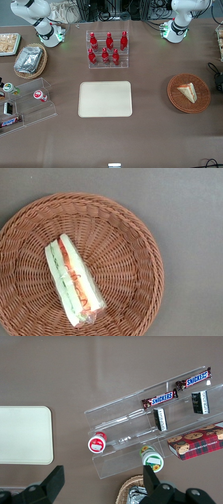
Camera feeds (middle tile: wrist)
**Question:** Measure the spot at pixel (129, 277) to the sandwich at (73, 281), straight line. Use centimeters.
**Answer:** 13.0 centimeters

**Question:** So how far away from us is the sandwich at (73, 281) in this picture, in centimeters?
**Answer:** 45.8 centimeters

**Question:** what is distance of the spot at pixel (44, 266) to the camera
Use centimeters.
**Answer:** 53.4 centimeters

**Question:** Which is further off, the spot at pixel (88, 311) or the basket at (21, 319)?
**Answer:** the basket at (21, 319)

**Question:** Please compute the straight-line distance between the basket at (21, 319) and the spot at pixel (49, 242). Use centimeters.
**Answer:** 14.6 centimeters

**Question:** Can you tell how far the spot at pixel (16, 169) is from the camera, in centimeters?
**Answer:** 51.3 centimeters

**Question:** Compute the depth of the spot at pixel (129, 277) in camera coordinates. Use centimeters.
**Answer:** 55.2 centimeters

